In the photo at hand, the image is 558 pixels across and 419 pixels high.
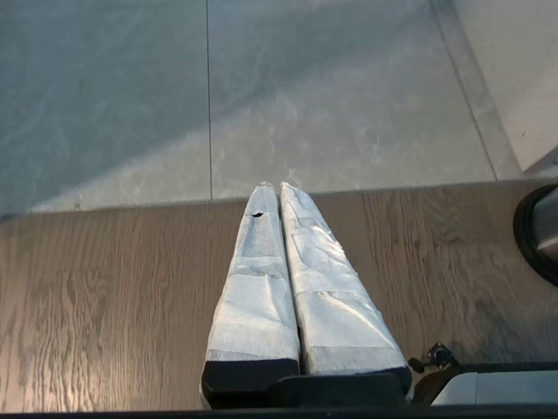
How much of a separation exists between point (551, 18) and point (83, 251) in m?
1.001

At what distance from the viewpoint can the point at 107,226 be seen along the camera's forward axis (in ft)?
2.445

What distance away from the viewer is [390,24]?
1.035 m

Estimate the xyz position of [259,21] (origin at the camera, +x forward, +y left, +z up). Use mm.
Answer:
(1018, 56, 505)

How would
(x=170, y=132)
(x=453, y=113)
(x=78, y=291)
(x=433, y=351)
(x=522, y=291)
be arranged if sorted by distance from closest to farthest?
1. (x=433, y=351)
2. (x=78, y=291)
3. (x=522, y=291)
4. (x=170, y=132)
5. (x=453, y=113)

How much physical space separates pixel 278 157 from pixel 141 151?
1.012 ft

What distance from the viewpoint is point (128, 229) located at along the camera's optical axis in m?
0.747

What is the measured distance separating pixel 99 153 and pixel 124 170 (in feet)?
0.252

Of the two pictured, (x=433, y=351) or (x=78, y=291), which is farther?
(x=78, y=291)

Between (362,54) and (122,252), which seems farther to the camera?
(362,54)

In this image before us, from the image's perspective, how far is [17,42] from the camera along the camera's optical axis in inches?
37.06

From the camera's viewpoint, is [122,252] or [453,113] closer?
[122,252]

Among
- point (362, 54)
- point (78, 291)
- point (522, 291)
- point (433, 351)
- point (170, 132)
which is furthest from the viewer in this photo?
point (362, 54)

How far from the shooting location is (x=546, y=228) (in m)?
0.755

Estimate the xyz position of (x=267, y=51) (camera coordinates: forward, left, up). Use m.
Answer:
(0.973, 0.033, 0.404)

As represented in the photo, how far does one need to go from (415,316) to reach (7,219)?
32.99 inches

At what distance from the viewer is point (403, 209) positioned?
0.809 meters

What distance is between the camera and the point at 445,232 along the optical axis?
2.605 ft

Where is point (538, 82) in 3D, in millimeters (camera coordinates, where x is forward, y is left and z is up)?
(797, -508, 251)

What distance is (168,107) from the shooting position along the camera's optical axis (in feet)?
2.894

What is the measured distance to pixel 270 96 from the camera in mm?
912

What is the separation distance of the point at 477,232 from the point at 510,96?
0.322 meters

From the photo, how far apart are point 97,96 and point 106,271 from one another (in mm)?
446
